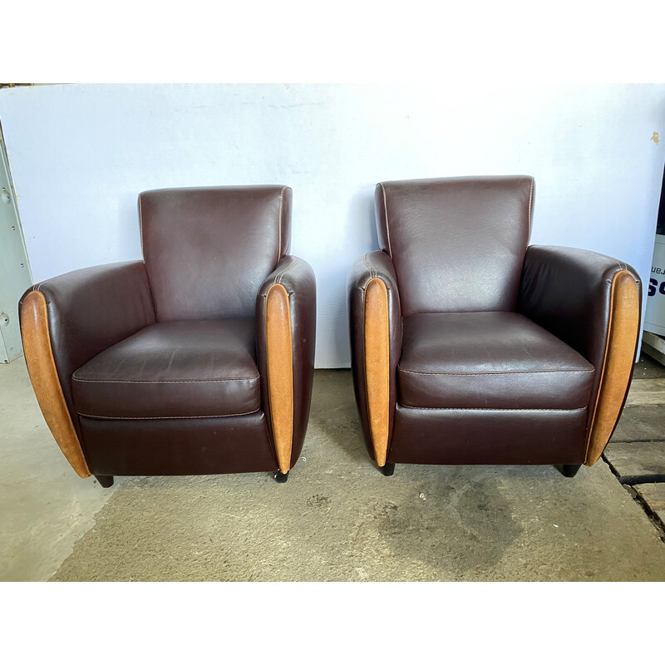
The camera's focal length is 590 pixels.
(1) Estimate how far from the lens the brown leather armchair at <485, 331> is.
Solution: 5.5 feet
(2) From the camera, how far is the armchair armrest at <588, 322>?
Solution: 5.1 feet
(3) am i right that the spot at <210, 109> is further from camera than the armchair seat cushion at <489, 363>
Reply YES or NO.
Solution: YES
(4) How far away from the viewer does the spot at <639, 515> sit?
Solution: 5.1 feet
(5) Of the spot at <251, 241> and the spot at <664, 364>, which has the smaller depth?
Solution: the spot at <251, 241>
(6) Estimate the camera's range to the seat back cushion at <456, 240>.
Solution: 6.5 feet
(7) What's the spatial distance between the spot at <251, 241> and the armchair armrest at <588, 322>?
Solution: 3.6 feet
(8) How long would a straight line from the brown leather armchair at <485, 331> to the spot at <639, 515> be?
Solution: 2.1 feet
